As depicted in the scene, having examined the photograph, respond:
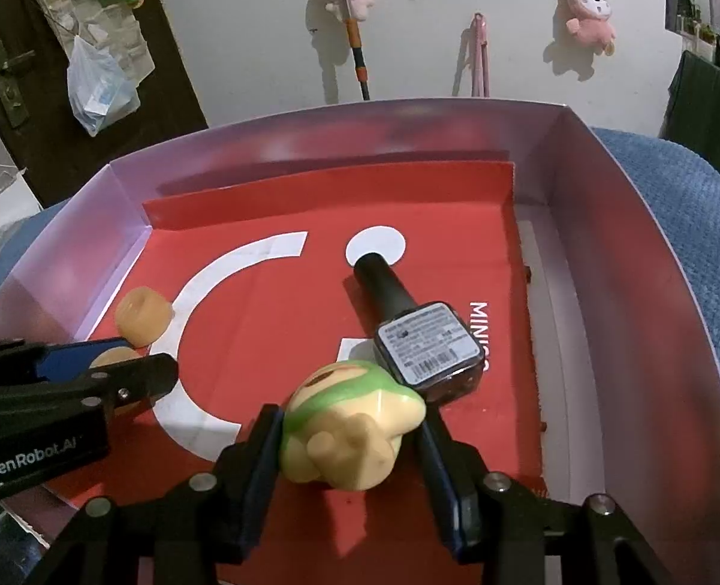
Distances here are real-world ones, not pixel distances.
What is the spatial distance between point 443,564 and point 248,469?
0.235 ft

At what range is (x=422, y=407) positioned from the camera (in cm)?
10.3

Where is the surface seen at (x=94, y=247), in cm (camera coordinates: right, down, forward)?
(-19.7, -3.8, 22.1)

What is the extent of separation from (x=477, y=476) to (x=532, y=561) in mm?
29

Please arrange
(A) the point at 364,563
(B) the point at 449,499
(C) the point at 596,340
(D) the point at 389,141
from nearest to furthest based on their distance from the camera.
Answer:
(B) the point at 449,499, (A) the point at 364,563, (C) the point at 596,340, (D) the point at 389,141

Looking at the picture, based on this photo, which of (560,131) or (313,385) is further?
(560,131)

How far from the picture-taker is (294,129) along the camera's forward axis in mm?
197

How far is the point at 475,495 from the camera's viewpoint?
7.0cm

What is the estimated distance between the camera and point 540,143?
172 millimetres

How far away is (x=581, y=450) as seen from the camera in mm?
108

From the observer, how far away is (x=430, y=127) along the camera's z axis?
0.597ft

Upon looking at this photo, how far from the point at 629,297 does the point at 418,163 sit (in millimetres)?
132

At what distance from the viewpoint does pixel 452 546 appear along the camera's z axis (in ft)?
0.208

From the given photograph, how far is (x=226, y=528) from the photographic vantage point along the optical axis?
6.2cm

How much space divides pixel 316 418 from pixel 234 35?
1.407m

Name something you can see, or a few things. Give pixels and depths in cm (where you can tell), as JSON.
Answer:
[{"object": "black bottle", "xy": [419, 335], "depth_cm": 13.0}, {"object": "dark door", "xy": [11, 84]}, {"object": "box walls", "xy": [641, 288], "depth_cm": 9.5}, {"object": "green-hooded bear figurine", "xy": [347, 431], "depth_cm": 9.2}]

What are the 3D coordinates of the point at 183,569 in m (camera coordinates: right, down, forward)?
(-0.031, 0.048, 0.045)

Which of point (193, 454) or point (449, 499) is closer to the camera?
point (449, 499)
